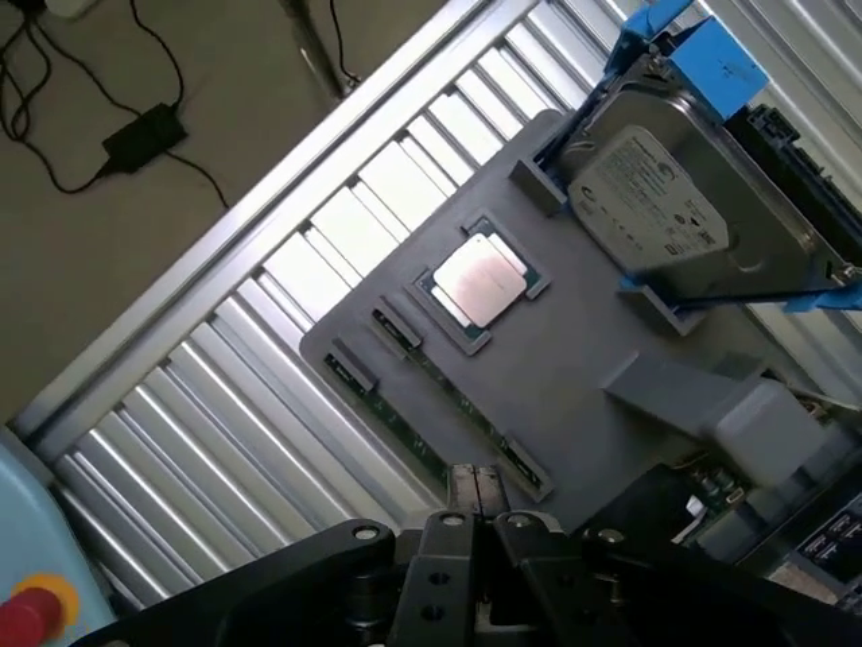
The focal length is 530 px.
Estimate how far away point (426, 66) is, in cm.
31.5
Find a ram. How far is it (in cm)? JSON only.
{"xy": [406, 432], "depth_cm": 31.3}
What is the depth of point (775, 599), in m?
0.081
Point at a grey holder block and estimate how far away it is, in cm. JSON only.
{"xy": [757, 426], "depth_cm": 17.5}
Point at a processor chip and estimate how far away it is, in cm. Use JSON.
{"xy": [478, 281], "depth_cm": 29.7}
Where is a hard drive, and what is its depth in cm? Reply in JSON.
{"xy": [652, 204], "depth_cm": 22.1}
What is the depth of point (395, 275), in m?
0.312
